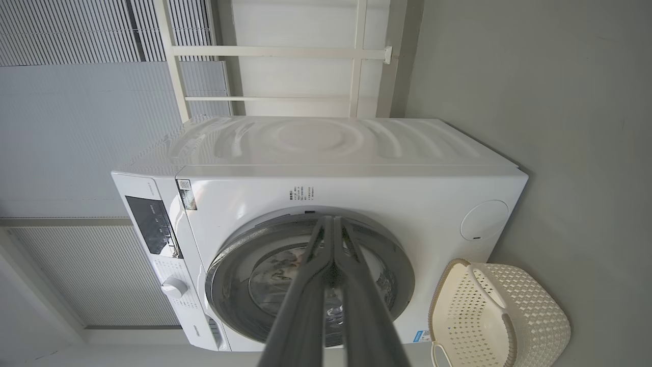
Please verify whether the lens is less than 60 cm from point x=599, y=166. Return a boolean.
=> True
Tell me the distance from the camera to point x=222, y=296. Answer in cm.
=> Looks like 52.4 cm.
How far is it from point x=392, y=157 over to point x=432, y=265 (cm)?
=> They're about 27.4 cm apart.
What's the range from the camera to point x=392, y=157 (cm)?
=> Maybe 49.1 cm.
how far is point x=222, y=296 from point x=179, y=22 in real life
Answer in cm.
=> Somewhere around 108.9 cm.
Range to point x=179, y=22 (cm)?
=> About 100.1 cm.
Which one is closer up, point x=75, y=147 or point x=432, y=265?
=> Point x=432, y=265 is closer.
